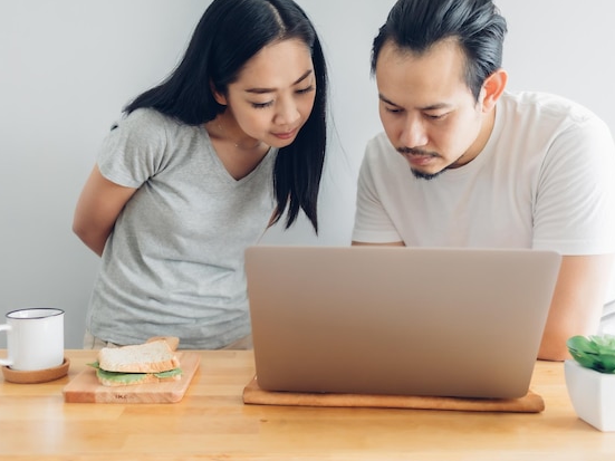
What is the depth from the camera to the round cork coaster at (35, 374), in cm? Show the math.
Opposite edges: (3, 377), (69, 368)
Actual size parallel to the image plane ≈ 10.0 cm
Apparent size = √((69 - 3)² + (377 - 368)²) = 67 px
Focal length ≈ 660 px
Distance = focal length × actual size / apparent size = 660 × 10.0 / 67 = 98.5 cm
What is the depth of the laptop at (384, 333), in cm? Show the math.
Opposite edges: (251, 319), (545, 325)
Actual size parallel to the image plane ≈ 36.6 cm
Apparent size = √((545 - 251)² + (325 - 319)²) = 294 px
Distance = focal length × actual size / apparent size = 660 × 36.6 / 294 = 82.2 cm
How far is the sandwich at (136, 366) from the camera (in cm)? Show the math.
Opposite edges: (94, 368), (178, 359)
Actual size parallel to the image plane ≈ 12.3 cm
Apparent size = √((178 - 94)² + (368 - 359)²) = 84 px
Distance = focal length × actual size / apparent size = 660 × 12.3 / 84 = 96.6 cm
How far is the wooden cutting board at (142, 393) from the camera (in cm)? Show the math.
Opposite edges: (69, 381), (192, 381)
Actual size parallel to the image plane ≈ 16.8 cm
Apparent size = 192 - 69 = 123 px
Distance = focal length × actual size / apparent size = 660 × 16.8 / 123 = 90.1 cm
